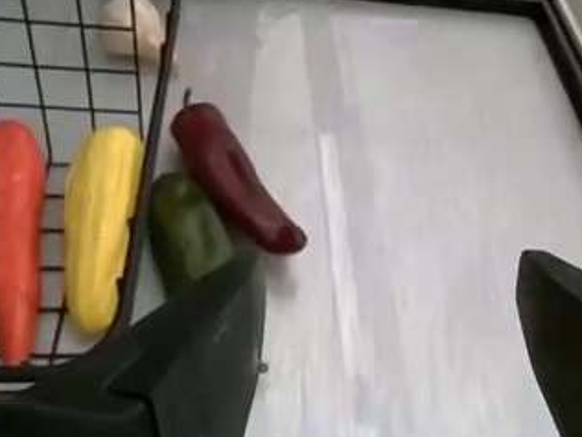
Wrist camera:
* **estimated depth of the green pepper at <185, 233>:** 342 millimeters
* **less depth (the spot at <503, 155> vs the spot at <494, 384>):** the spot at <494, 384>
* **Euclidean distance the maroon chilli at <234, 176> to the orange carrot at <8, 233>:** 127 millimeters
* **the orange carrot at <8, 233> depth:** 327 millimeters
